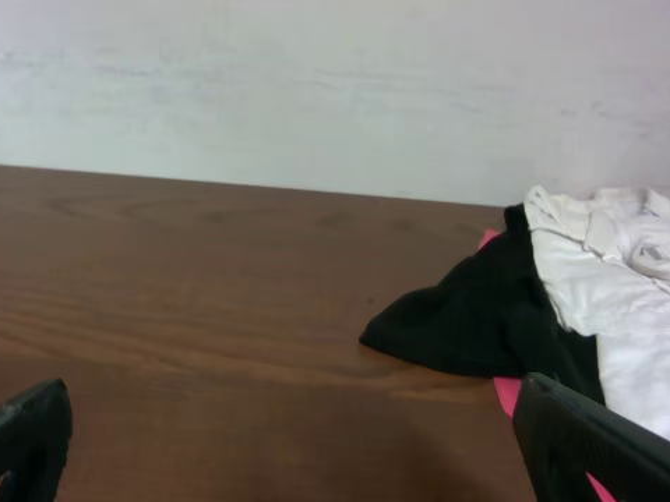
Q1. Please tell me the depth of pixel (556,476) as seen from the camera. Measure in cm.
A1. 8.8 centimetres

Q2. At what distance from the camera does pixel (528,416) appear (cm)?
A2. 9.6 centimetres

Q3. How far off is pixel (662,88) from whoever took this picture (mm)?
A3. 568 millimetres

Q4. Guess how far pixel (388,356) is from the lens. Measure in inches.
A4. 14.2 inches

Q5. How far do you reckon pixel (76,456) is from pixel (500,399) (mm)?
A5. 282 millimetres

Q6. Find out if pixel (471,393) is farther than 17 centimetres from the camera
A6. yes

